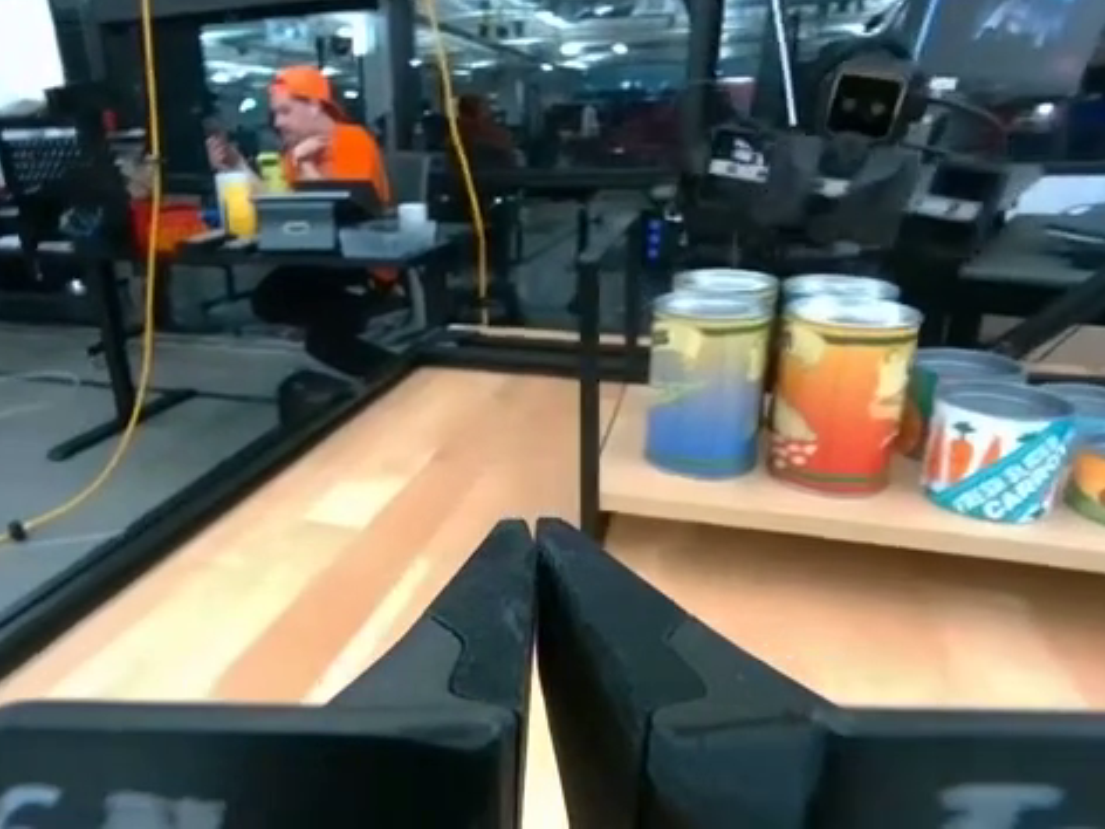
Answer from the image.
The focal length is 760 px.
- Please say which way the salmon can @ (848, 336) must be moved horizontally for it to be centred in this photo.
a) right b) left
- b
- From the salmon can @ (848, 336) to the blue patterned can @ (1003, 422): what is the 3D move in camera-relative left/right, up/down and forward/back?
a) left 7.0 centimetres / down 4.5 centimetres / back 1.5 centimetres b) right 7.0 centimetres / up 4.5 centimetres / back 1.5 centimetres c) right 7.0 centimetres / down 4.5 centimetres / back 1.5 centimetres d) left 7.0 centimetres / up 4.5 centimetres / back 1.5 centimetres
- c
